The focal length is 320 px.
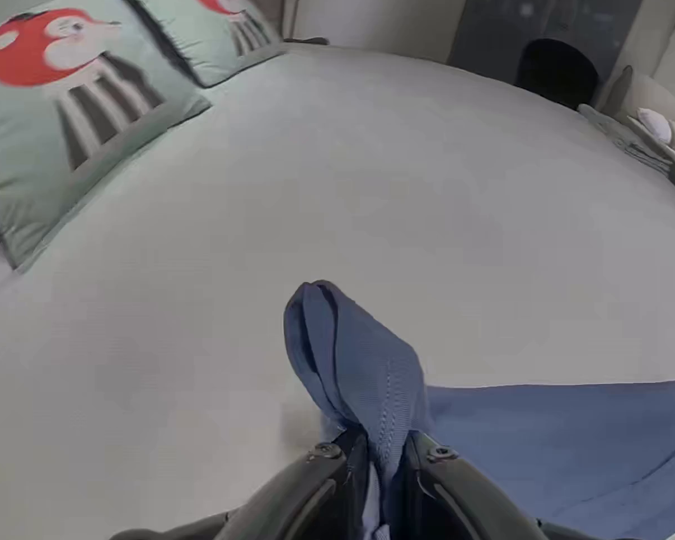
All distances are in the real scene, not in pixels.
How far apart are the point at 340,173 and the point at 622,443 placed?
39.2cm

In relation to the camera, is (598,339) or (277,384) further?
(598,339)

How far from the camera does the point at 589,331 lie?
235 mm

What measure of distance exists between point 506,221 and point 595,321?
0.504 feet

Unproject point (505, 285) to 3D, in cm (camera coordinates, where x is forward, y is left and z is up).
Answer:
(26.7, -15.5, -1.2)

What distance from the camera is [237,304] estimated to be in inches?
9.52

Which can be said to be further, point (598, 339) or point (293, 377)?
point (598, 339)

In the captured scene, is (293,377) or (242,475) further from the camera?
(293,377)

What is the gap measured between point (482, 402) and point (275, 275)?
0.609ft

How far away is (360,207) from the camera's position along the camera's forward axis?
0.327 meters

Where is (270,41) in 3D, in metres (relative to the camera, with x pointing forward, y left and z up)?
(0.762, 0.218, 0.654)

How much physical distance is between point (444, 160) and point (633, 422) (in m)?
0.392

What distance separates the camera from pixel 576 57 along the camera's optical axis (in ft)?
4.042

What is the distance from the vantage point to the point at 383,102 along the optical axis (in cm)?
56.8

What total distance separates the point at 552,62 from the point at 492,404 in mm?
2057

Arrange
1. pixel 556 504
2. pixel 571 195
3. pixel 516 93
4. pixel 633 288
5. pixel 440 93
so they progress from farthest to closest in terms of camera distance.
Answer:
1. pixel 516 93
2. pixel 440 93
3. pixel 571 195
4. pixel 633 288
5. pixel 556 504

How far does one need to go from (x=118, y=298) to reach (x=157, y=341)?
0.217 ft

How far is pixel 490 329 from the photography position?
23.4 centimetres

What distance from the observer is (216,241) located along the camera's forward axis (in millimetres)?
287

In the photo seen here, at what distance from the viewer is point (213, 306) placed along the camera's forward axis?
9.43 inches

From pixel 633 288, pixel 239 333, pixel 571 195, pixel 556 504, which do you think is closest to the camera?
pixel 556 504

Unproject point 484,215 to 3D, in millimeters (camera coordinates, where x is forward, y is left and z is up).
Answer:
(337, -167, 66)

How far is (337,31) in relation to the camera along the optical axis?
2.112 m
